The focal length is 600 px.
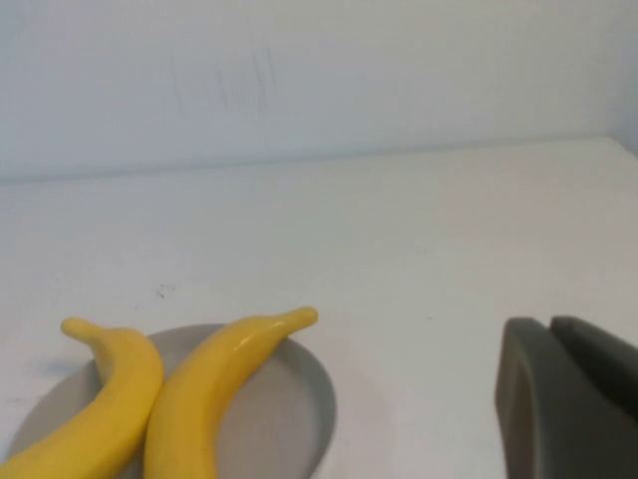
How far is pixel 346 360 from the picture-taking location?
405mm

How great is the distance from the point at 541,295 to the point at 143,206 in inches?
16.50

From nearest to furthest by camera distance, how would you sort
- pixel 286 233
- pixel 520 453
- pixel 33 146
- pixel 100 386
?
pixel 520 453, pixel 100 386, pixel 286 233, pixel 33 146

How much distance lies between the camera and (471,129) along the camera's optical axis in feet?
2.438

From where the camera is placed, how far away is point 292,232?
0.581m

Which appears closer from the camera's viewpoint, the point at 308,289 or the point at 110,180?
the point at 308,289

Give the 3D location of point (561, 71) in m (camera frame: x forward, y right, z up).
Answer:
(0.712, 0.295, 0.206)

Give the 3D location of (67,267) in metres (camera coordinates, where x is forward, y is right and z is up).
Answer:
(0.546, -0.220, -0.020)

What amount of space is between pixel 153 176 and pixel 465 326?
455mm

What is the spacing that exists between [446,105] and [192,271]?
15.10 inches

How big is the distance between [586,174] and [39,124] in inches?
24.26

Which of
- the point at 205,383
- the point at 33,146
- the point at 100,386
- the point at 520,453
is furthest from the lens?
the point at 33,146

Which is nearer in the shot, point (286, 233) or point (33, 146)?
point (286, 233)

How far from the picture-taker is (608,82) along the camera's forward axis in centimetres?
72.3

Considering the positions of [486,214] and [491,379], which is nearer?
[491,379]

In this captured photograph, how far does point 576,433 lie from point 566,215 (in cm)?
54.1

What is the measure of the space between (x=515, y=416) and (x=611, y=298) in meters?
0.389

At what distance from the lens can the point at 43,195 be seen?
70.2 centimetres

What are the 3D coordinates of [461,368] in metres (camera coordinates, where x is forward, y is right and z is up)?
(0.391, 0.098, -0.079)

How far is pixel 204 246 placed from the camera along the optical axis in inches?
22.27

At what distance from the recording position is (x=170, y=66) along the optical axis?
0.676 meters

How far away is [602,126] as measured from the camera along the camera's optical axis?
753mm

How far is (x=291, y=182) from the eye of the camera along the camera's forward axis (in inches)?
27.31
